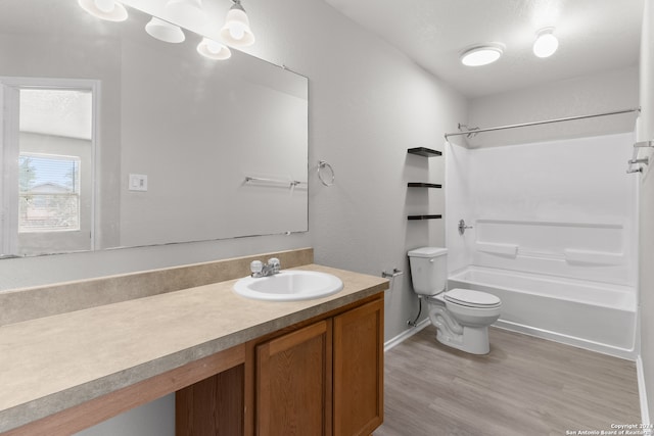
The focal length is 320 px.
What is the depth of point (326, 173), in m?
2.089
